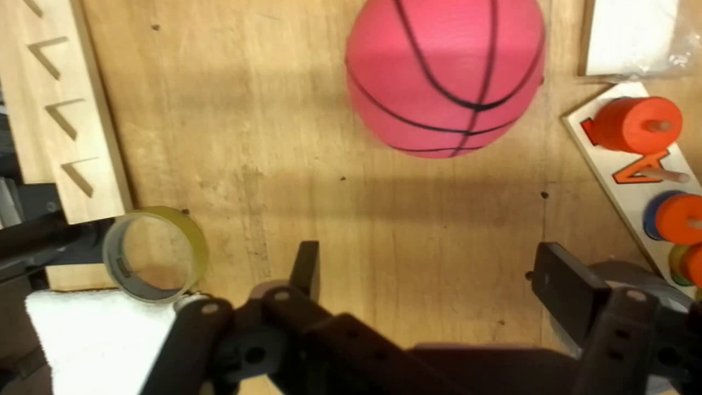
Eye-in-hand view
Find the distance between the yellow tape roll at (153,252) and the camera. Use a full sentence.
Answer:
The range from the camera to the yellow tape roll at (153,252) is 14.4in.
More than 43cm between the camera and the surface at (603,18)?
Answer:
no
